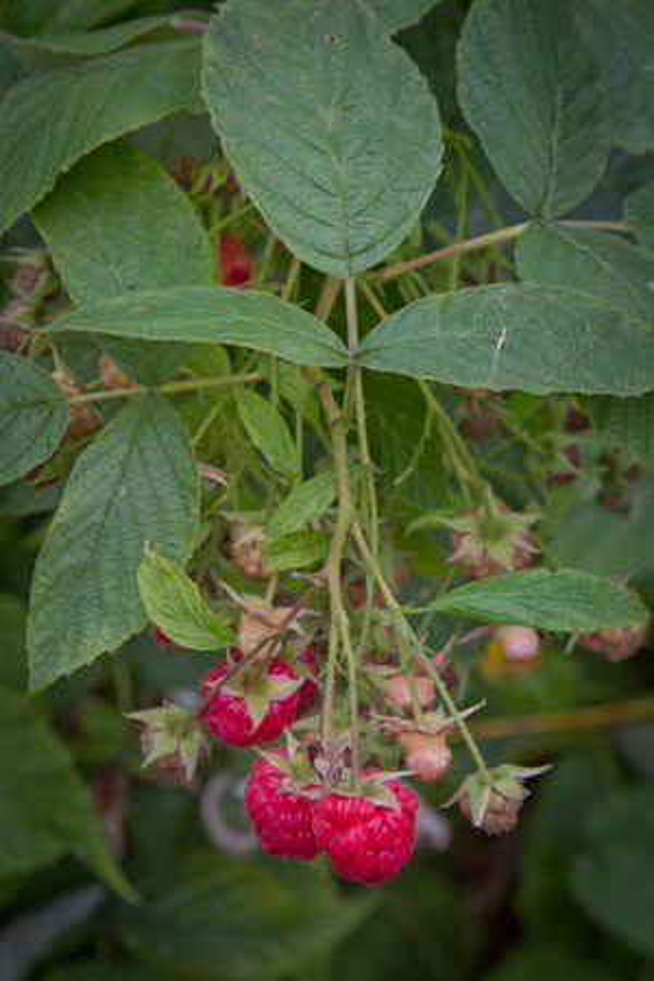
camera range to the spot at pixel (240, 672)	30.9 centimeters
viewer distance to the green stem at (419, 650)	30.0 centimeters
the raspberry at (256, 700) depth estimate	30.8 centimeters
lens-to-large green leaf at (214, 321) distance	29.2 centimeters
